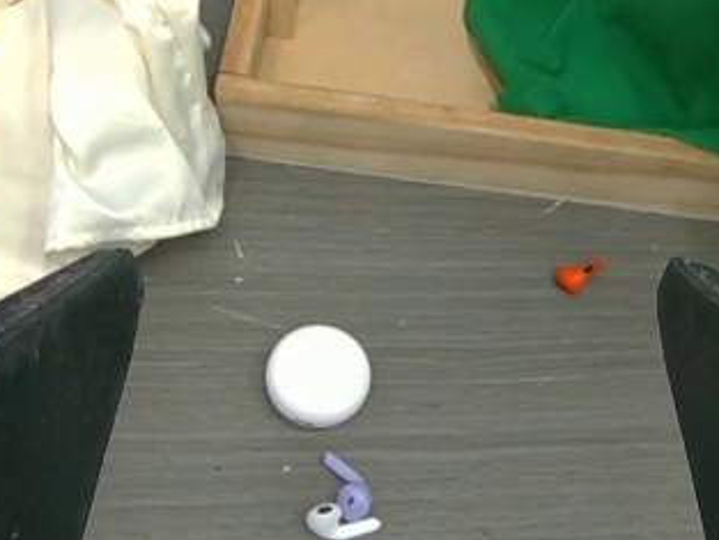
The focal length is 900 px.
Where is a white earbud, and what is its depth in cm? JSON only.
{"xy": [325, 520], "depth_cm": 38.7}
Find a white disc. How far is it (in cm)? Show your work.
Location: (320, 373)
Endpoints: (267, 375), (370, 375)
Span in the image = 370 - 267 = 103 px
Real span: about 4.8 cm
Distance from the camera = focal length * real span / span in the image = 900 * 4.8 / 103 = 41.9 cm
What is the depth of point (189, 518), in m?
0.388
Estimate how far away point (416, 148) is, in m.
0.508
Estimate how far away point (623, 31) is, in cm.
56.5
